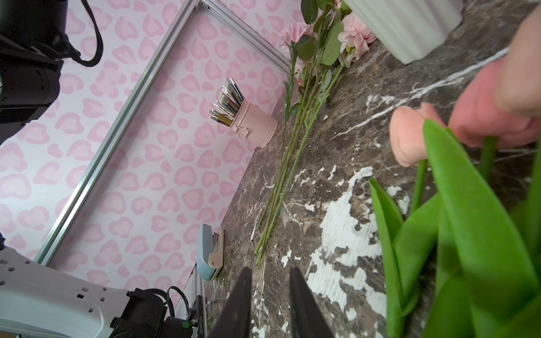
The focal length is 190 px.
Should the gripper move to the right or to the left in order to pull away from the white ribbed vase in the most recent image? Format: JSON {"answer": "left"}
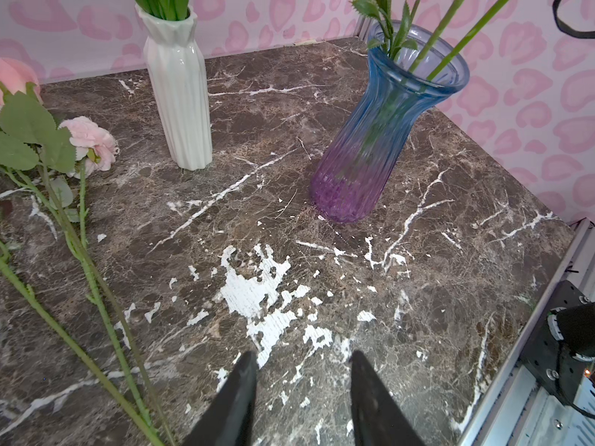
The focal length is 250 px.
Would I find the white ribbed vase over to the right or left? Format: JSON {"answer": "left"}
